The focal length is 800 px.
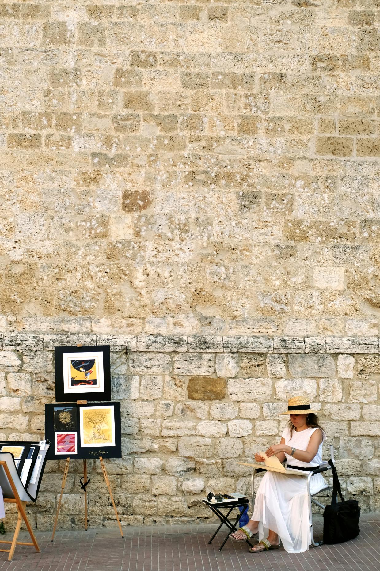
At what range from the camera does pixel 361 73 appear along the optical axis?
8.08 meters

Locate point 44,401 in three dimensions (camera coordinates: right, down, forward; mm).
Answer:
(-1416, 1130, 7697)

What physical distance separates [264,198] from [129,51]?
1.98 m

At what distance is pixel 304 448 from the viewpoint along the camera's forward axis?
284 inches

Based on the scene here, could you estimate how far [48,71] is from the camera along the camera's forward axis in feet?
25.6

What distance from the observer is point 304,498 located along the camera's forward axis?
23.0ft

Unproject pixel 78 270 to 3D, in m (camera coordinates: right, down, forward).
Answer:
(-1.10, -0.15, 7.81)

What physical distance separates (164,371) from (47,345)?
3.85ft

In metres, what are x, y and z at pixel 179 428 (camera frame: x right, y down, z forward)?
(-0.10, 1.40, 7.80)

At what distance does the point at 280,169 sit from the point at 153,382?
2.46 meters

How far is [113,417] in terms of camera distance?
24.2ft

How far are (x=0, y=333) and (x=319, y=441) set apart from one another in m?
3.18

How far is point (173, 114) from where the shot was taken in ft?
25.9

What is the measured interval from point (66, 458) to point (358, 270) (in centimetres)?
338

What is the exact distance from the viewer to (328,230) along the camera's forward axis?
8.02 meters

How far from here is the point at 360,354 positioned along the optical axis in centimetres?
797

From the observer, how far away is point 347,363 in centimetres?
796

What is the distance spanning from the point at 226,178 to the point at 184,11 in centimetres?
171
